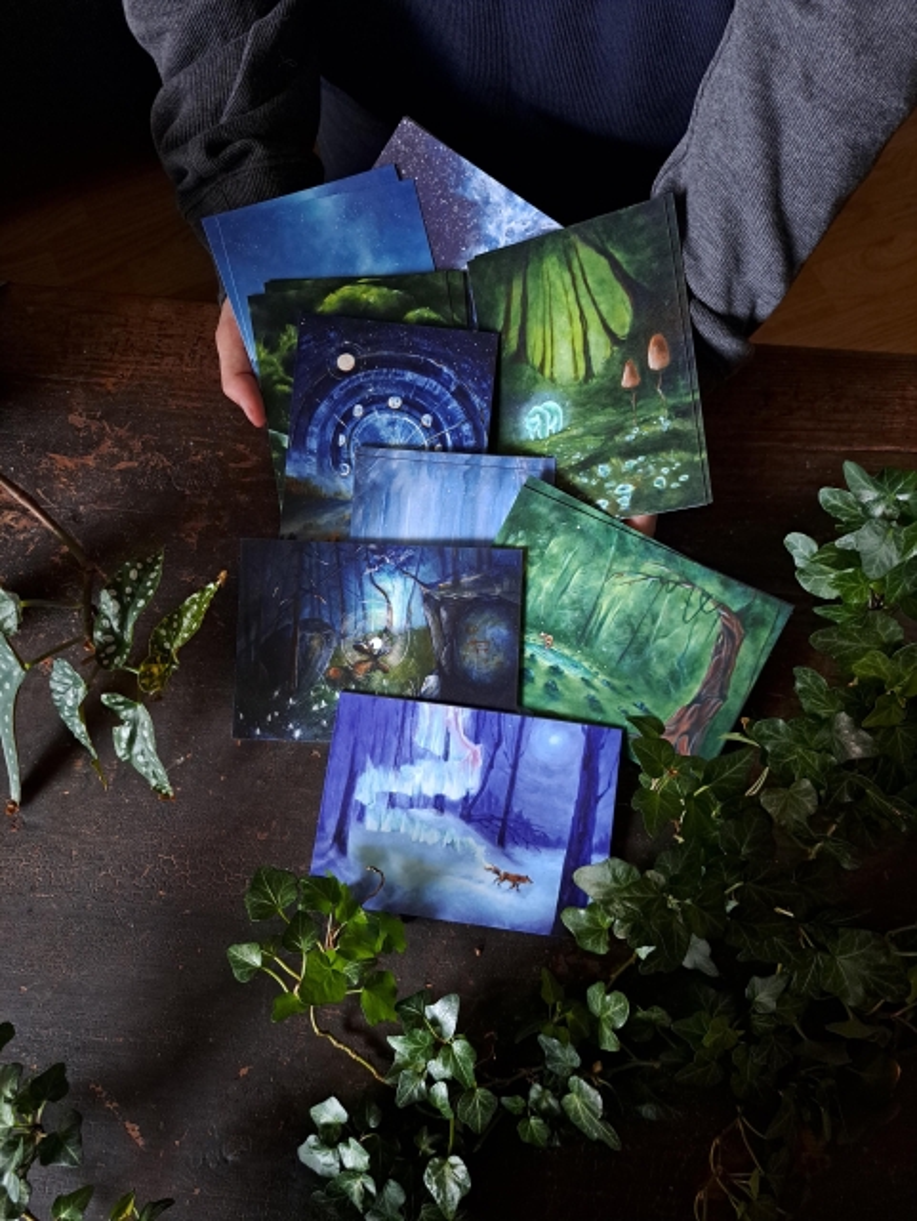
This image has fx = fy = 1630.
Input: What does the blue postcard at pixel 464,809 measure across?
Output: 0.144 m.
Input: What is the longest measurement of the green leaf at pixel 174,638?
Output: 0.070 m.
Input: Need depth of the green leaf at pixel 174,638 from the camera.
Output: 0.813 m.
